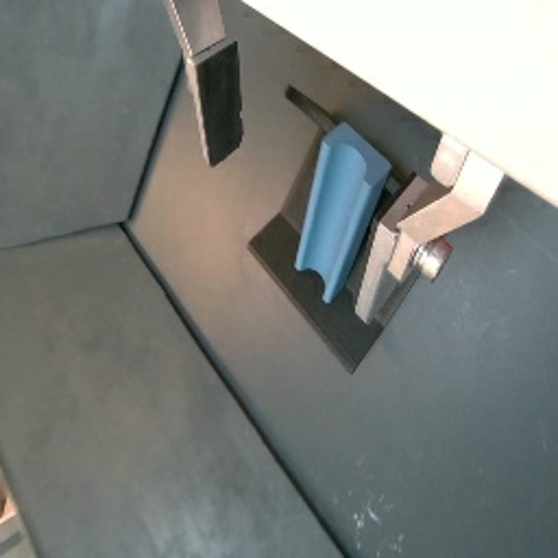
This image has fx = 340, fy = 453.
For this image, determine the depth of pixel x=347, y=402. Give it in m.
0.302 m
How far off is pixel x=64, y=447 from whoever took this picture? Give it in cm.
33.8 cm
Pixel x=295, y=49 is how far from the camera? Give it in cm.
29.7 cm
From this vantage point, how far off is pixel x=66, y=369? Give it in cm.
36.6 cm
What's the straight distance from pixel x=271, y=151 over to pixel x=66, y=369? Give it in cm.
28.0 cm
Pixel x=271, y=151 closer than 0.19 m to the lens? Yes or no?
no
